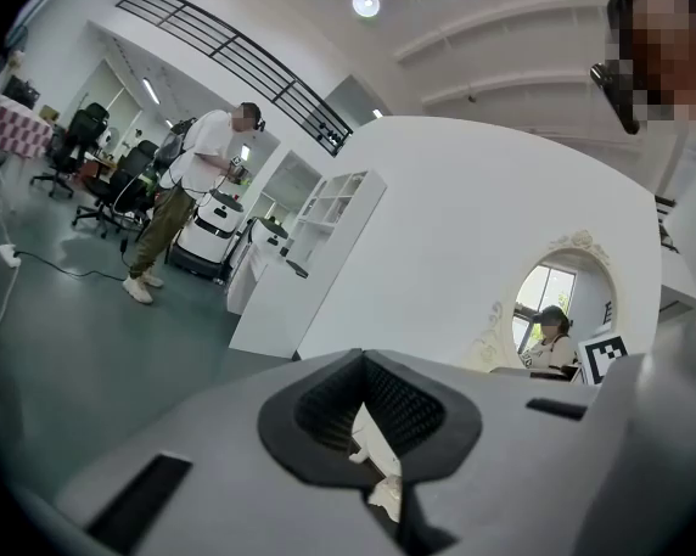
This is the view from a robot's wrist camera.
depth to the point at [314, 113]: 2.93 m
estimated depth of the point at [352, 278]: 1.49 m
depth reading for the point at [267, 177]: 2.72 m
closer one (the point at [360, 290], the point at [476, 262]): the point at [476, 262]
range the point at [456, 139] to the point at [352, 278]: 1.58 m
depth to the point at [368, 320]: 1.22 m
the point at [456, 139] camera range: 1.21 m
spatial distance the point at [360, 290] to the point at [267, 177]: 2.68 m
